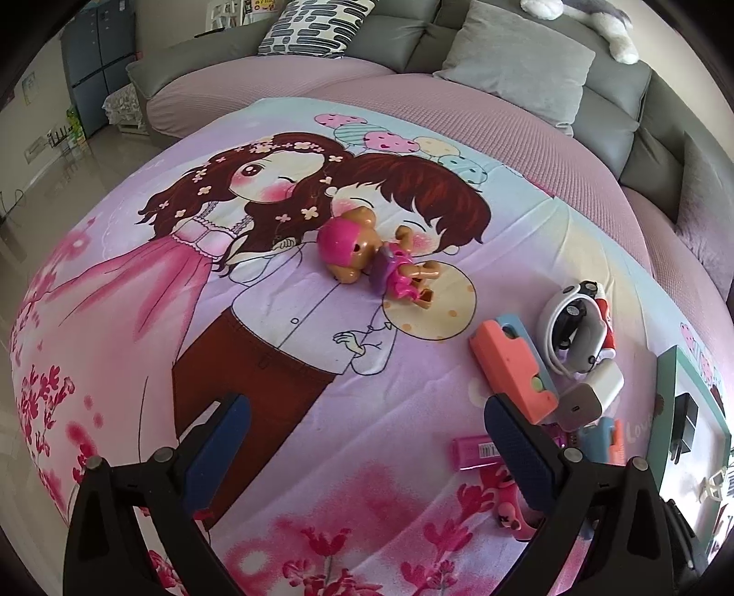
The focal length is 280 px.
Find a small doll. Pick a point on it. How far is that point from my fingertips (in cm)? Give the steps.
Where the fingertips would meet: at (365, 389), depth ≈ 13.1 cm
Small doll: at (350, 245), depth ≈ 16.3 cm
Forward = object depth − fingertip depth = 16.3 − 13.1 = 3.2 cm
Right of the fingertips ≈ -0.9 cm
Down from the fingertips ≈ -7.7 cm
Straight-line distance = √(forward² + right² + down²) = √(3.2² + (-0.9)² + (-7.7)²) = 8.4 cm
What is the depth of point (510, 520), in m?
0.108
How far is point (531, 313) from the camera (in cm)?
18.5
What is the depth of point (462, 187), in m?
0.244
